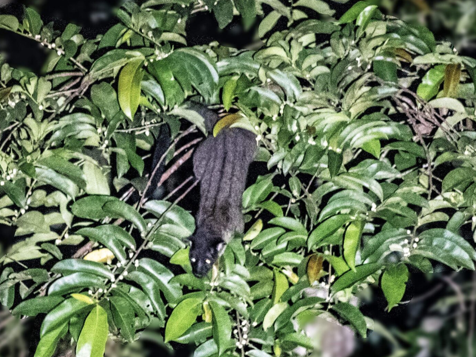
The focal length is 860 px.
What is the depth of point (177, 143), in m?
2.36
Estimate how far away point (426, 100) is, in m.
2.35
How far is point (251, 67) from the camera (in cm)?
228.5
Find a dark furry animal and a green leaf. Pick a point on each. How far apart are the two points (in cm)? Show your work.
Dark furry animal: at (214, 184), depth ≈ 224.8 cm
Green leaf: at (92, 342), depth ≈ 207.2 cm
Gap in the image plane ≈ 48.1 cm
Depth gap = 224.8 - 207.2 = 17.6 cm
Total distance = sqrt(gap in the image plane^2 + depth gap^2) = sqrt(48.1^2 + 17.6^2) = 51.2 cm
